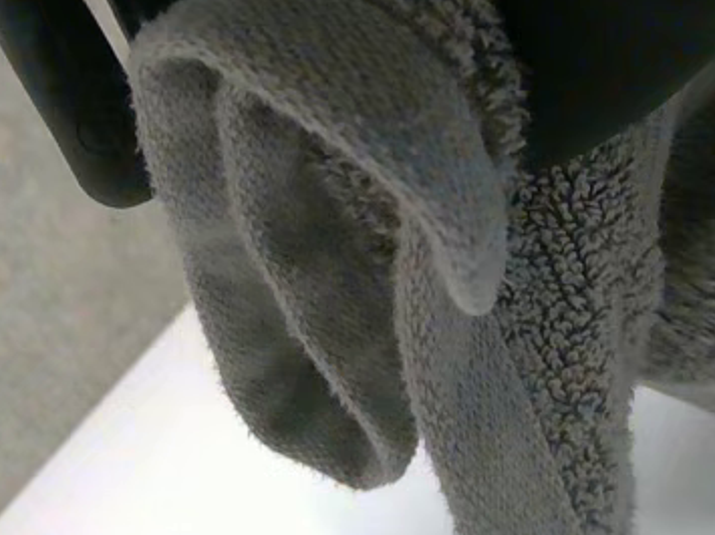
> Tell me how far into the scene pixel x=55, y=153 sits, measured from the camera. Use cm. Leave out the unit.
62.7
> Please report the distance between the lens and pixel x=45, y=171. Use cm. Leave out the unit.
62.7
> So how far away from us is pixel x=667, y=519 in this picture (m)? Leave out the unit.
0.280
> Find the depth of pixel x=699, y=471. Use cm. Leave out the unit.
28.4
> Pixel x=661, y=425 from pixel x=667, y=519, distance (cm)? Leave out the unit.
3.7
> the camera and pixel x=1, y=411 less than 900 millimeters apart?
yep
